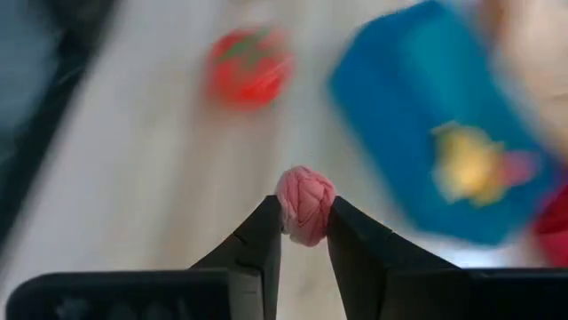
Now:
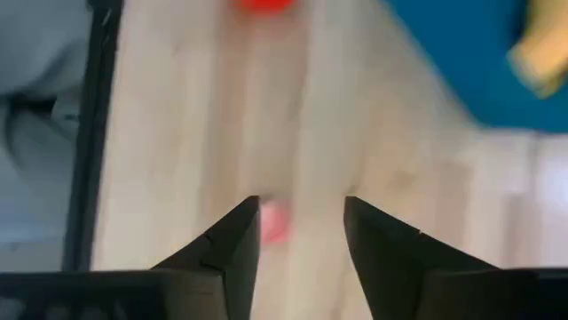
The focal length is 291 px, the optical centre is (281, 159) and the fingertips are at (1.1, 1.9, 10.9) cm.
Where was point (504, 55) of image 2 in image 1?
[429, 173]
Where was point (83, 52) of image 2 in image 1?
[32, 108]
